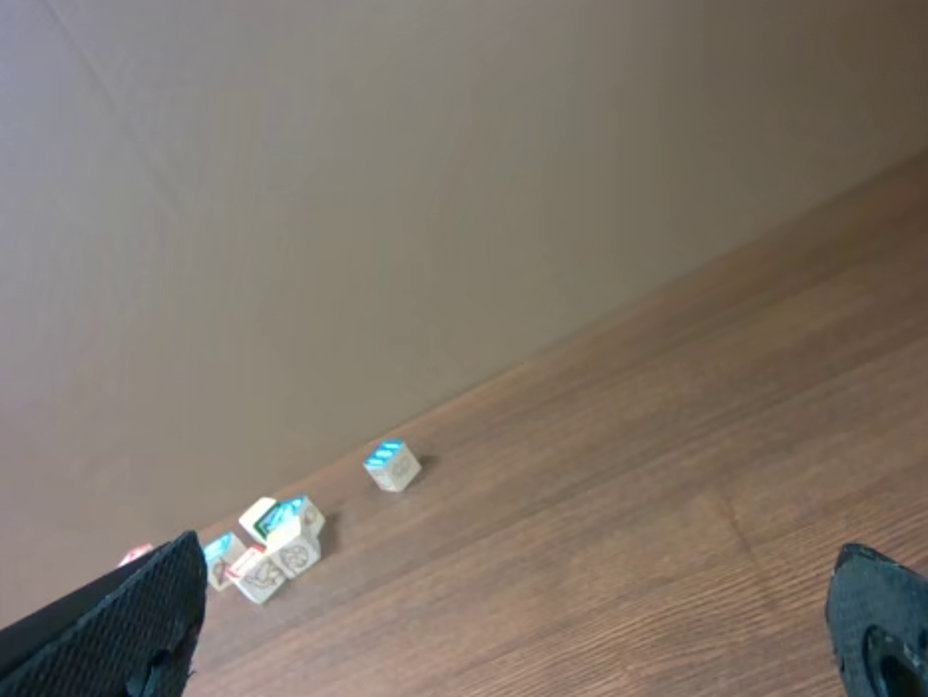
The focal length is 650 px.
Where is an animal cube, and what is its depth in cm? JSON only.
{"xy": [393, 466], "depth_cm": 53.5}
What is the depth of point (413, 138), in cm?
56.2
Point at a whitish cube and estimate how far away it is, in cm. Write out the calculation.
Pixel: (255, 576)
Endpoints: (238, 557), (274, 592)
Apparent size = sqrt((274 - 238)^2 + (592 - 557)^2) = 50 px
Physical size: about 3.9 cm
Distance from the camera = focal length * physical size / apparent size = 650 * 3.9 / 50 = 50.7 cm
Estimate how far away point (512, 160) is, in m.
0.576
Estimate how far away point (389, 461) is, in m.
0.532
